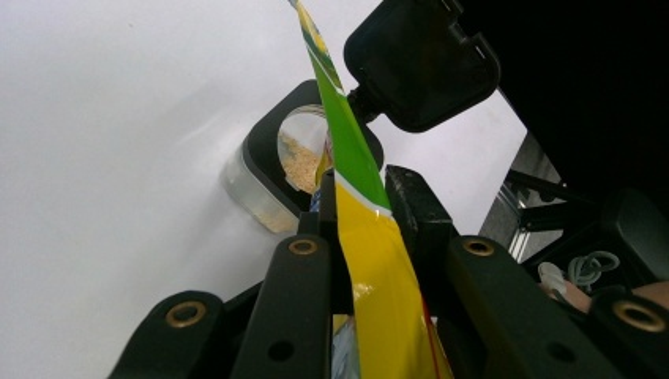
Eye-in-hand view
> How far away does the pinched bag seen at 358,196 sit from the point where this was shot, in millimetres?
around 89mm
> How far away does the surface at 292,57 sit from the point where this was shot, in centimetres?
around 30.0cm
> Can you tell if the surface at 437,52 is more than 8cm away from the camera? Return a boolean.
true
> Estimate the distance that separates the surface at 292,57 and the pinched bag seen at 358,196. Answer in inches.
around 9.7in
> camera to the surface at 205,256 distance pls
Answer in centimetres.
around 23.8cm
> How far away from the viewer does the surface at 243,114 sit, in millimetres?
around 270mm
